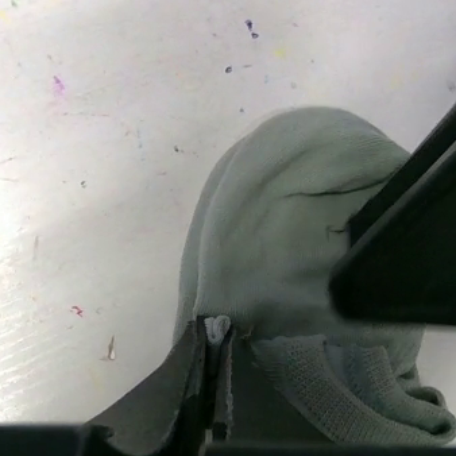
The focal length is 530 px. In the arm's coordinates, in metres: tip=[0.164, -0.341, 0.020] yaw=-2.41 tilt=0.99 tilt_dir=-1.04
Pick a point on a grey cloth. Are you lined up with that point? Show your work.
Grey cloth: pixel (277, 203)
Spot straight below the gripper: (209, 334)
Offset right in the picture ~ 0.018 m
Offset up in the picture ~ 0.041 m
Picture right, in the arm's axes = (cos(yaw), sin(yaw)) = (cos(-2.41), sin(-2.41)) = (-0.744, -0.668)
Picture up, in the arm's axes = (-sin(yaw), cos(yaw)) = (0.668, -0.744)
Move = offset right * picture right + offset up * picture up = 0.018 * (-0.744, -0.668) + 0.041 * (0.668, -0.744) = (0.014, -0.043) m
Goal = tip + move = (0.164, -0.341) + (0.014, -0.043) = (0.178, -0.384) m
Length of the move = sqrt(0.014**2 + (-0.043)**2) = 0.045 m
Lined up (within 0.02 m)? 0.045 >= 0.02, so no
